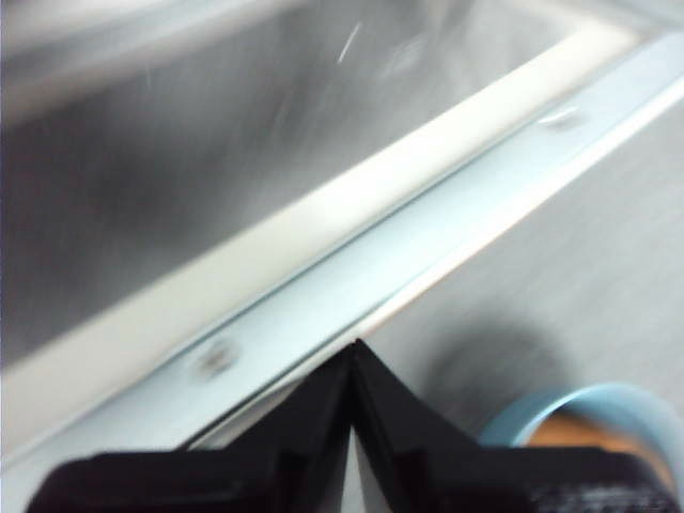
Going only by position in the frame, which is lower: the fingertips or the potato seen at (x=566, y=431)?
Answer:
The potato seen at (x=566, y=431)
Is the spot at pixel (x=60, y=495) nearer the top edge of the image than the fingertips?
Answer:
No
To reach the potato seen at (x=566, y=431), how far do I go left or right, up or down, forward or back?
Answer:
Right 109 mm, down 99 mm, forward 96 mm
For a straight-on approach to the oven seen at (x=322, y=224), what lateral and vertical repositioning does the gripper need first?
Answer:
Left 9 mm, up 29 mm
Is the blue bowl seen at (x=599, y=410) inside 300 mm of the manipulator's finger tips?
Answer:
Yes
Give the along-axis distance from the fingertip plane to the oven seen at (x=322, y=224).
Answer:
Approximately 35 mm
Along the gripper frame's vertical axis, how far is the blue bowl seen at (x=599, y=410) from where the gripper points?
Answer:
Down 95 mm
